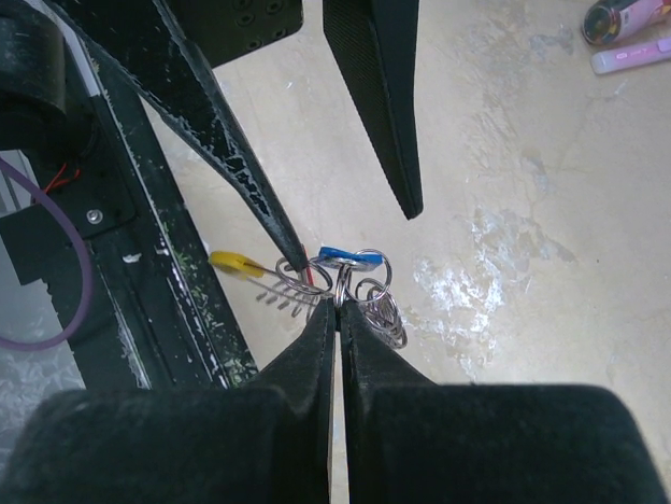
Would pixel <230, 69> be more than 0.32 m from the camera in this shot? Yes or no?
yes
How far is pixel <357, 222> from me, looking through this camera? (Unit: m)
That's 0.423 m.
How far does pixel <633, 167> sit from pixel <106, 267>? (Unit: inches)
approx 21.9 in
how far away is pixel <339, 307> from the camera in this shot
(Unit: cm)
Around 12.7 cm.
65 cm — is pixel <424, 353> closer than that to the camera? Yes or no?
yes
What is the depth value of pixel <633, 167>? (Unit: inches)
I'd estimate 18.1 in.
